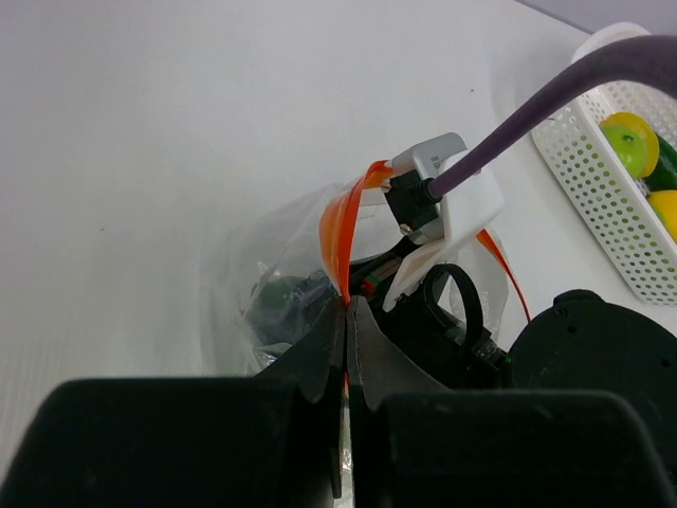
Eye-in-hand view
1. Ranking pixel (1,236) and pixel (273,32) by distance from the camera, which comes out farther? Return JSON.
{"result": "pixel (273,32)"}
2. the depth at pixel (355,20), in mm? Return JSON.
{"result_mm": 446}
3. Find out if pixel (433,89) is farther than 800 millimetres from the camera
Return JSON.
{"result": false}
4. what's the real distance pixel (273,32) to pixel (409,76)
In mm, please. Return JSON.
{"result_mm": 154}
